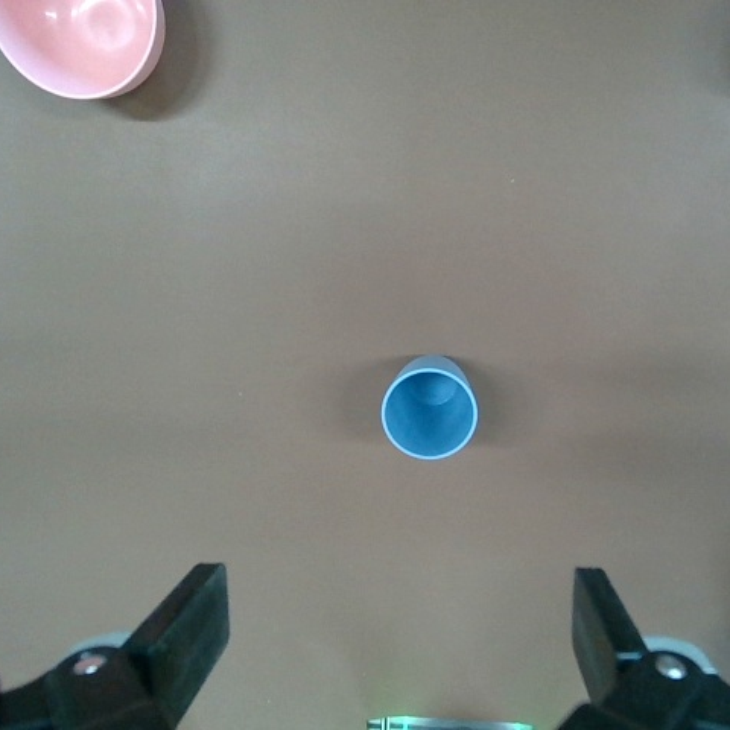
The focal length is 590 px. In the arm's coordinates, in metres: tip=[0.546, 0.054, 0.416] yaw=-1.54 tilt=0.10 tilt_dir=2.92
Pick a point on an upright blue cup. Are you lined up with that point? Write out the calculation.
Upright blue cup: pixel (428, 408)
Spot straight below the gripper: (439, 336)
Error right in the picture ~ -0.012 m
Error up in the picture ~ -0.069 m
Picture right, in the arm's axes = (cos(yaw), sin(yaw)) = (cos(-1.54), sin(-1.54)) = (0.031, -1.000)
Picture up, in the arm's axes = (-sin(yaw), cos(yaw)) = (1.000, 0.031)
Move = error right * picture right + error up * picture up = -0.012 * (0.031, -1.000) + (-0.069) * (1.000, 0.031) = (-0.069, 0.010) m
Goal = tip + move = (0.546, 0.054) + (-0.069, 0.010) = (0.477, 0.064) m
Distance to move = sqrt((-0.069)**2 + 0.010**2) = 0.070 m
Lined up (within 0.02 m)? 0.070 >= 0.02, so no
